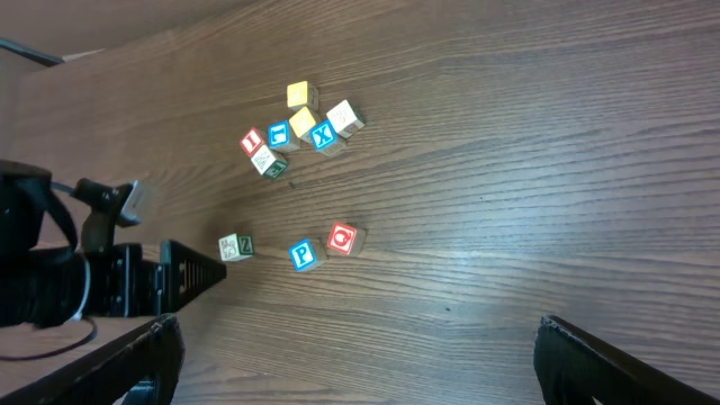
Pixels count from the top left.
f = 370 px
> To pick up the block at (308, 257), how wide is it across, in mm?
The block at (308, 257): about 38 mm.
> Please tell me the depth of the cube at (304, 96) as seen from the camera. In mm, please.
456 mm.
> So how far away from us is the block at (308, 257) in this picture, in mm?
Close to 423 mm.
